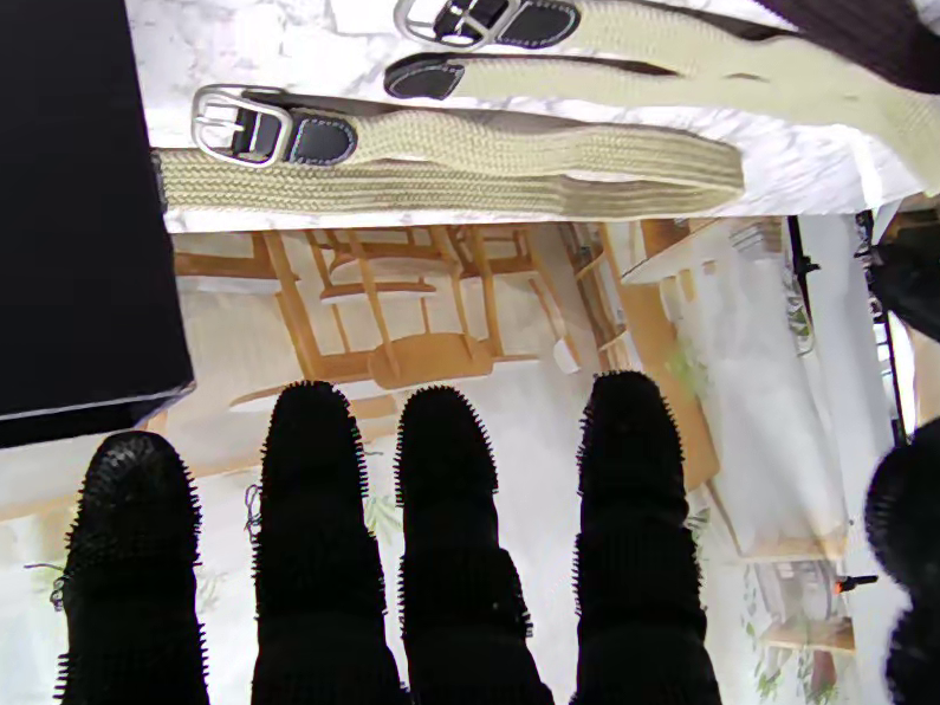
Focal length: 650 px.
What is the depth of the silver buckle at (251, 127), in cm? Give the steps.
Actual size ≈ 4.7 cm
Edges: (192, 123), (293, 130)
Size in pixels = √((293 - 192)² + (130 - 123)²) = 101 px
Distance from the camera = focal length · actual size / size in pixels = 650 · 4.7 / 101 = 30.2 cm
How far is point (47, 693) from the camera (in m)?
0.46
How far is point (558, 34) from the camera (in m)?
0.29
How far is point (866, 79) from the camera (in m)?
0.40
